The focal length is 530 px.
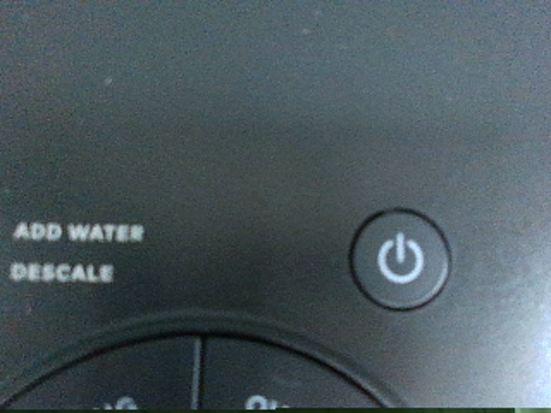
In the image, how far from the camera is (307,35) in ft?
0.223

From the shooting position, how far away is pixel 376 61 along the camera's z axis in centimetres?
6.8

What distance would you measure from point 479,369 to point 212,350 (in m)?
0.032

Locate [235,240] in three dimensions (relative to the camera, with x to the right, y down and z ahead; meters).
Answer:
(-0.006, 0.004, 0.064)

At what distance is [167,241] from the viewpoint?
0.064m

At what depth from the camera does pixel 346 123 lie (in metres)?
0.067

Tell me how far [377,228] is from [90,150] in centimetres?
3.6

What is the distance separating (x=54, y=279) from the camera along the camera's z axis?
0.062 meters

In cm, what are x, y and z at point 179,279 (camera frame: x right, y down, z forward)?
(-1.2, 0.9, 6.3)

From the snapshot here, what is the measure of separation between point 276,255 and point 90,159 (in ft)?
0.083

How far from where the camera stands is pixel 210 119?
0.216 ft

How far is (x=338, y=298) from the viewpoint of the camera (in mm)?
64

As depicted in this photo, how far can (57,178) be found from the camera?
6.4cm

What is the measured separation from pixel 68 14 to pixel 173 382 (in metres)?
0.047

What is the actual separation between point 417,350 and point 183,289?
29mm

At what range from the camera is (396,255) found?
2.56 inches

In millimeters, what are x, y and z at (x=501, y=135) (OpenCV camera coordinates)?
(28, -9, 68)
